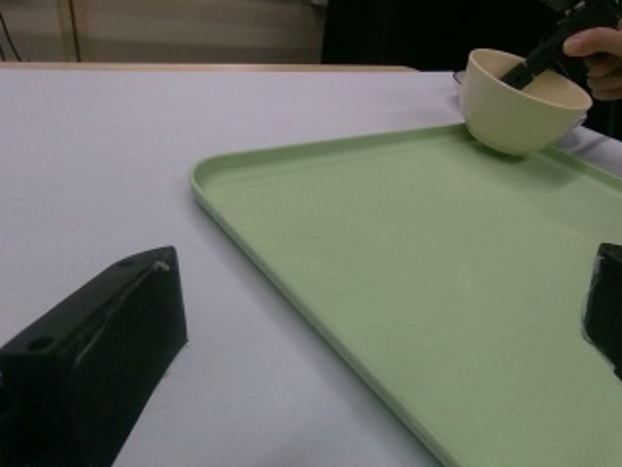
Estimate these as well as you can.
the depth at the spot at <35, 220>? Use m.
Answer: 0.217
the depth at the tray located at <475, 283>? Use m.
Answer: 0.228
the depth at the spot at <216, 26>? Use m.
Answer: 1.537
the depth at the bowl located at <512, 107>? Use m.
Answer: 0.364
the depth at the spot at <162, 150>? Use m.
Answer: 0.298
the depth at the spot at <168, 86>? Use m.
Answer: 0.406
